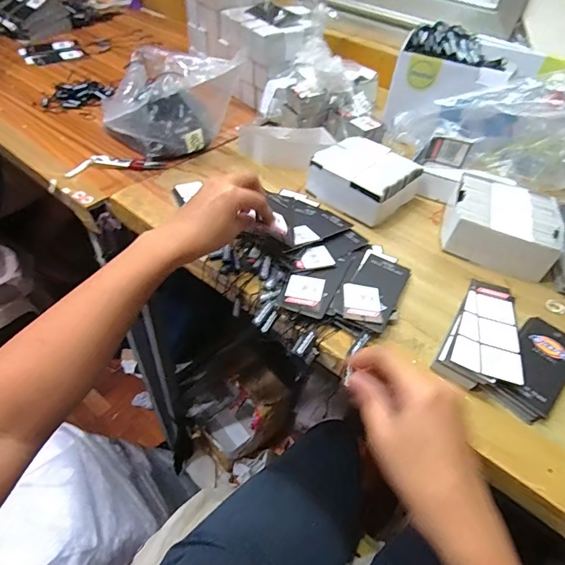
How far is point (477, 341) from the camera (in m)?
0.378
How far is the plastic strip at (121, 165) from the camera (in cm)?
57.4
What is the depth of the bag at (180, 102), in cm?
54.8
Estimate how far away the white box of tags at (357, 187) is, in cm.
53.7
